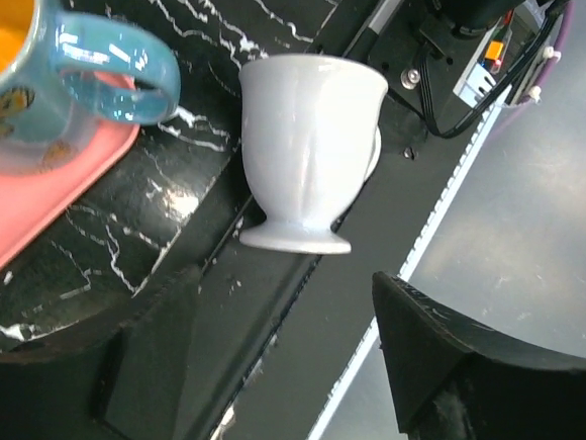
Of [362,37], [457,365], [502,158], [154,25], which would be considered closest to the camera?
[457,365]

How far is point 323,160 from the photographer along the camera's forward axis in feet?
0.671

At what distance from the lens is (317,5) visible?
0.283 meters

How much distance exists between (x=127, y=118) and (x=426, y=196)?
0.697 feet

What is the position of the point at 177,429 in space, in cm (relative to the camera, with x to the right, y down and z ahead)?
(-7.2, 13.0, 23.9)

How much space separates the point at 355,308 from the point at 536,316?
168 millimetres

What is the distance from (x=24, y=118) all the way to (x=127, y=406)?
121 mm

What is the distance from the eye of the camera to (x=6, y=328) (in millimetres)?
218

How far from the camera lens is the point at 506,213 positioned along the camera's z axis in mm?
321

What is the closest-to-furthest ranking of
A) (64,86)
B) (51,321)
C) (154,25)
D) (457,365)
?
(457,365) < (64,86) < (51,321) < (154,25)

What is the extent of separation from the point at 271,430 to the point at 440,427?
0.651ft

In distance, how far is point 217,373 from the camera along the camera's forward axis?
248mm

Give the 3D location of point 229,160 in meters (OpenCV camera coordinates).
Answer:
(-0.041, -0.039, 0.259)

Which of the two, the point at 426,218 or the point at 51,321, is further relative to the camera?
the point at 426,218

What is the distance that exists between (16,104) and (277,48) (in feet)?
0.586

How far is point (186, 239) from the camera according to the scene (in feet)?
0.818

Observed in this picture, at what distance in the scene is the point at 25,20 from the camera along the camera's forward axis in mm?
206

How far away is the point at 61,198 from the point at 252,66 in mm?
133

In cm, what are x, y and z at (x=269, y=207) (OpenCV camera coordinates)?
(-1.3, -0.7, 21.8)

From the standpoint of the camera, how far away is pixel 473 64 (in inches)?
12.50

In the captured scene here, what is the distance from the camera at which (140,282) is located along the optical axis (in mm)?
240

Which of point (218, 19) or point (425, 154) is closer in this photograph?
point (218, 19)
